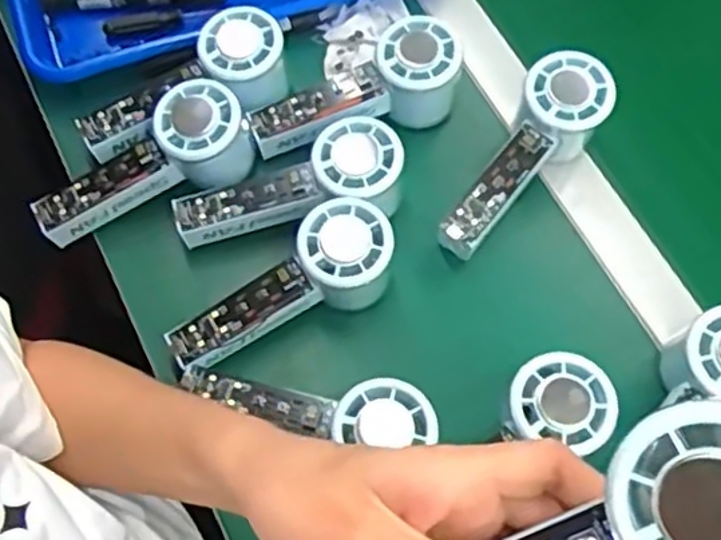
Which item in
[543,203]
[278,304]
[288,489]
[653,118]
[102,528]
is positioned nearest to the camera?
[288,489]

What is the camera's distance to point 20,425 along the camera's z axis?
0.368 meters

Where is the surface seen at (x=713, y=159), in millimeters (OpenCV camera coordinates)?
(391, -123, 927)

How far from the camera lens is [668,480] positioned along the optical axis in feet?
0.768

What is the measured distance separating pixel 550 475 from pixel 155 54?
0.431 meters

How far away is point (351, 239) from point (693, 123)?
0.578m

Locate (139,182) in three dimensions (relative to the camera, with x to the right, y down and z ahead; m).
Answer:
(-0.145, -0.057, 0.525)

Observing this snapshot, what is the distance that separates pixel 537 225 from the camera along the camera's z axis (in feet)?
1.907

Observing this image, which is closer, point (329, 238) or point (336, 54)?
point (329, 238)

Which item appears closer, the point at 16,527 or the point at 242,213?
the point at 16,527

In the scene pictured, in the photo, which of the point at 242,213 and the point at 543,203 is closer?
the point at 242,213

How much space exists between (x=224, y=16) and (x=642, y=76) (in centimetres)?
53.8

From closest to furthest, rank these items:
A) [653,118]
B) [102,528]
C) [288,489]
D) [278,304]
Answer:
[288,489] → [102,528] → [278,304] → [653,118]

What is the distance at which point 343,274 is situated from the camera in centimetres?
48.4

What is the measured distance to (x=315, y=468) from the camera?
11.17 inches

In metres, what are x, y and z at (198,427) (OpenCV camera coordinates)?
(-0.066, 0.064, 0.330)

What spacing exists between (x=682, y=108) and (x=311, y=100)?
1.746 feet

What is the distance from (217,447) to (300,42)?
15.31 inches

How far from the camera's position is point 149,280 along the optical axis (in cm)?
56.8

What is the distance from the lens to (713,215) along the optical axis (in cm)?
95.2

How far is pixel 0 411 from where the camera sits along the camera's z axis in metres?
0.355

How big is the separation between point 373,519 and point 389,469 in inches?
0.68

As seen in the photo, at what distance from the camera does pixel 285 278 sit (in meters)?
0.489
